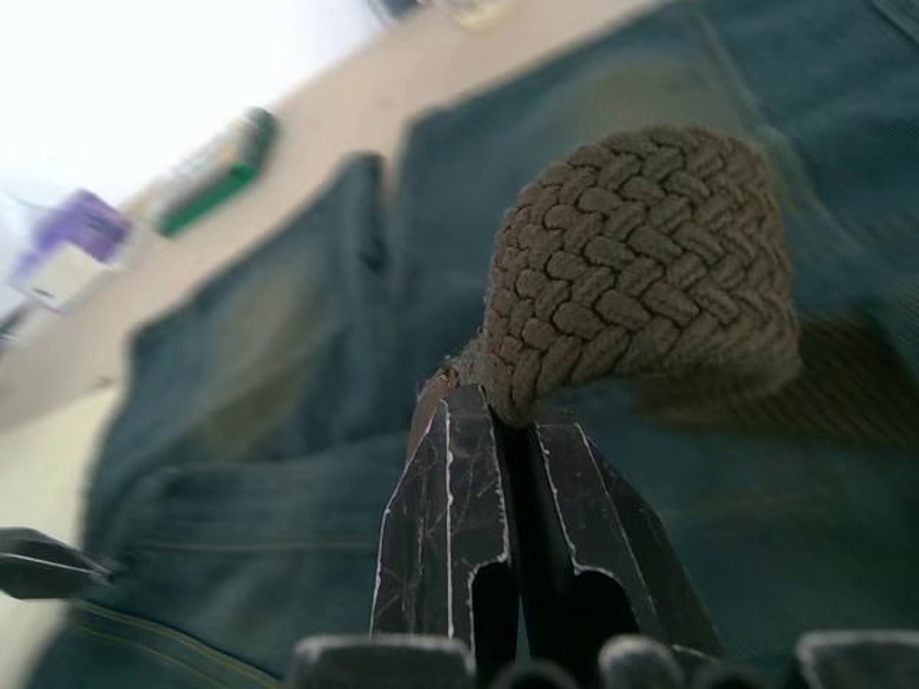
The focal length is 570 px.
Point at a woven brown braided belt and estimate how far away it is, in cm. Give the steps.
Location: (639, 264)
Opposite edges: (490, 282), (788, 260)
Size in the image = sqrt((788 - 490)^2 + (282 - 260)^2) = 299 px
True size ≈ 3.9 cm
Depth = focal length * true size / size in the image = 570 * 3.9 / 299 = 7.4 cm
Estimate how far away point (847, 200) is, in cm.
18.0
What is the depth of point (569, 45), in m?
0.327
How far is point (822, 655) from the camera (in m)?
0.049
